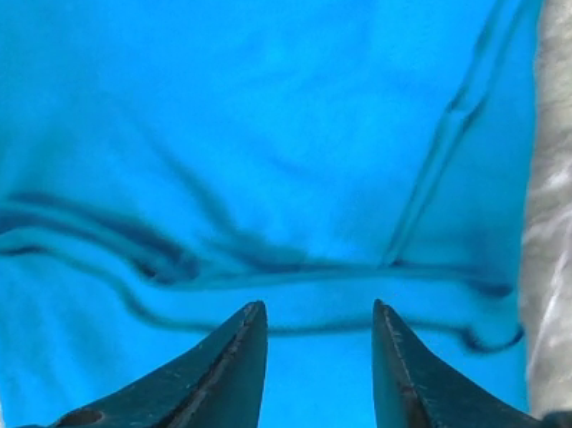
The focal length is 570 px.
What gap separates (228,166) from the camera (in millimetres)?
188

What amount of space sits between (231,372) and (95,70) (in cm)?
13.4

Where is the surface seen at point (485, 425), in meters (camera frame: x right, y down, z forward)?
(0.025, 0.027, 0.068)

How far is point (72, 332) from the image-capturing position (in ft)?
0.780

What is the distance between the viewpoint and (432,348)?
6.88 inches

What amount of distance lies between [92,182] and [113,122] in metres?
0.026

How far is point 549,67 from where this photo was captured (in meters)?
0.147

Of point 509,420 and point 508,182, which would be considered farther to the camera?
point 508,182

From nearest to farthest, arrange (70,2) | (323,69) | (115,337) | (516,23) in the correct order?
(516,23)
(323,69)
(70,2)
(115,337)

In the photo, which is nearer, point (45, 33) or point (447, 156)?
point (447, 156)

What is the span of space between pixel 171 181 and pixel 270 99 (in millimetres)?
48

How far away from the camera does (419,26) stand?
0.502 feet

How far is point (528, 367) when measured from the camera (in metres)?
0.172

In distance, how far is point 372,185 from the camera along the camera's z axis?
171 mm

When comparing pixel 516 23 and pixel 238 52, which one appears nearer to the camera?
pixel 516 23

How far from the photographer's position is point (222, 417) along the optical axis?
0.098 metres

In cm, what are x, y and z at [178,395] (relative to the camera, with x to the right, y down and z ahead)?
(-1.6, 2.8, 8.6)

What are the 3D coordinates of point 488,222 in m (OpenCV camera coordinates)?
(0.060, 0.003, 0.162)

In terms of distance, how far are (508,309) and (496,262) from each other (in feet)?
0.049

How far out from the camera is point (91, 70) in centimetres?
20.1

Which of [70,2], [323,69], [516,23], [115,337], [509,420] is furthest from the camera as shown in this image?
[115,337]

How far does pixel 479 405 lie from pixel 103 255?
0.169m

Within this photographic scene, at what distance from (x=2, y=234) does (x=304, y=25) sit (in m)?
0.146
